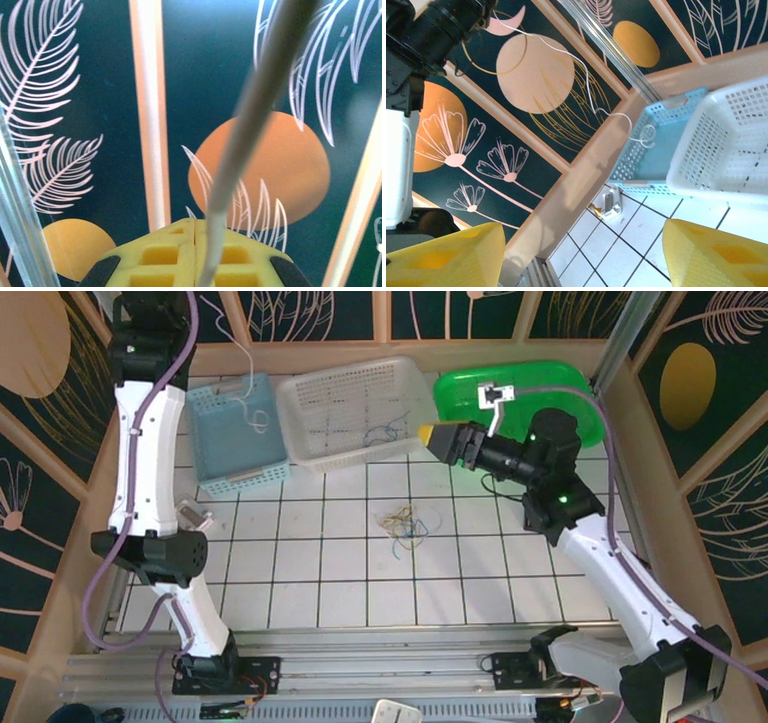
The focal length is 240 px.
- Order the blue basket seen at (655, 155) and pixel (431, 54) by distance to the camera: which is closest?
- Pixel (431, 54).
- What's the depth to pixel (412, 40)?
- 32 cm.
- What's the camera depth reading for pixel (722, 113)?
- 52 cm.
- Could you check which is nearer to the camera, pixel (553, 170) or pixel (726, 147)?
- Pixel (726, 147).
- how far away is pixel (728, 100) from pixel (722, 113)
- 3 cm.
